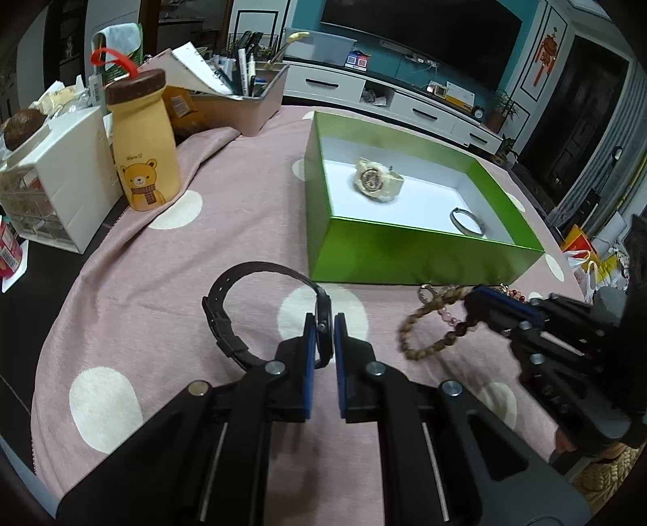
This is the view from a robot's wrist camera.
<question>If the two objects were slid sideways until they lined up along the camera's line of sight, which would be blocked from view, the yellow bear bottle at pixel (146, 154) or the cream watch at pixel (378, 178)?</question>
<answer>The cream watch</answer>
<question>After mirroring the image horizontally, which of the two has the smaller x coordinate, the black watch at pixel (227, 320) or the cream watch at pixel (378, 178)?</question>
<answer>The cream watch</answer>
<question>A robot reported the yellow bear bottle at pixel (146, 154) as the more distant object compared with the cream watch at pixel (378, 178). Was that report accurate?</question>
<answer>No</answer>
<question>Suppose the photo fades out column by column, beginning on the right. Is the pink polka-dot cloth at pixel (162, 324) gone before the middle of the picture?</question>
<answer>No</answer>
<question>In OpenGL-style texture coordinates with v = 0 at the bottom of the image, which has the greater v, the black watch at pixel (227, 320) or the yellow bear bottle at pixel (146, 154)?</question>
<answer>The yellow bear bottle</answer>
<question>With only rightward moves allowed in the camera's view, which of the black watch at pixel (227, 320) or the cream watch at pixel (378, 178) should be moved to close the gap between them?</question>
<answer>The black watch</answer>
